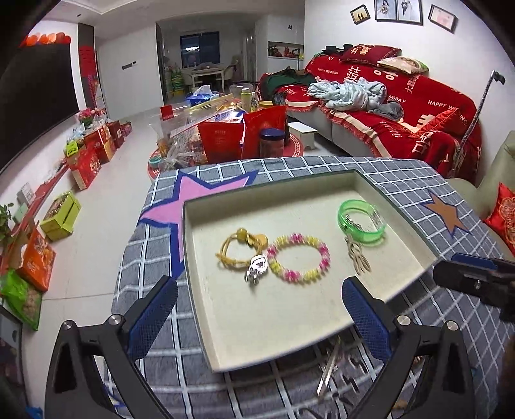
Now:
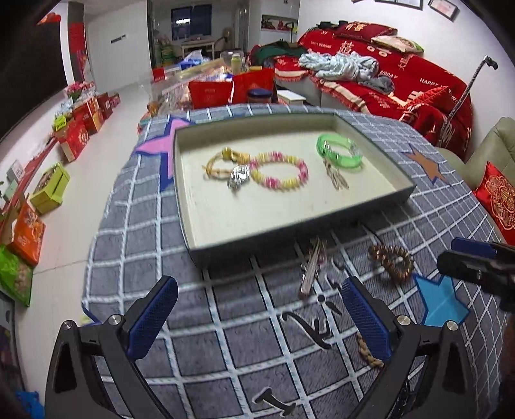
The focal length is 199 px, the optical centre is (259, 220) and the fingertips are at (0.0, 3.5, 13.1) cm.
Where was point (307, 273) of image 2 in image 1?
[324, 376]
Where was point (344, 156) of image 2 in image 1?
[367, 230]
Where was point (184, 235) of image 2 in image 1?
[203, 344]
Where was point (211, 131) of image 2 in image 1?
[225, 203]
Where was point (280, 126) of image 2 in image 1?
[298, 192]
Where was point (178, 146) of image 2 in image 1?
[188, 221]
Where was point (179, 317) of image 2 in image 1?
[204, 413]
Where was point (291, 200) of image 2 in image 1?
[312, 295]
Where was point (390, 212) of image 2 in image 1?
[410, 288]
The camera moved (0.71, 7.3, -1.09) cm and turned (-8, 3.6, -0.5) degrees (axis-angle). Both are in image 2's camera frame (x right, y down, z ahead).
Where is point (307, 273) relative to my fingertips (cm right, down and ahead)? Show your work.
Match in image 1: (324, 376)
Lens distortion: too large to triangulate
Estimated depth ≈ 16.4 cm
Right of the camera ≈ 4.1 cm
Down from the camera ≈ 4.6 cm
From the fingertips = (right, down, depth) - fingertips = (4.1, 4.6, 16.4) - (0.0, 3.5, 13.1) = (4.1, 1.1, 3.3) cm
Is that point where the fingertips would close? no
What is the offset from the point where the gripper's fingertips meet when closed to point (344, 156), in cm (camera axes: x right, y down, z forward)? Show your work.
Match in image 1: (367, 230)
Lens distortion: too large to triangulate
Estimated depth ≈ 25.6 cm
Right of the camera ≈ 12.2 cm
Down from the camera ≈ -9.2 cm
From the fingertips = (right, down, depth) - fingertips = (12.2, -9.2, 25.6) - (0.0, 3.5, 13.1) = (12.2, -12.7, 12.5) cm
Is that point where the fingertips would close? no
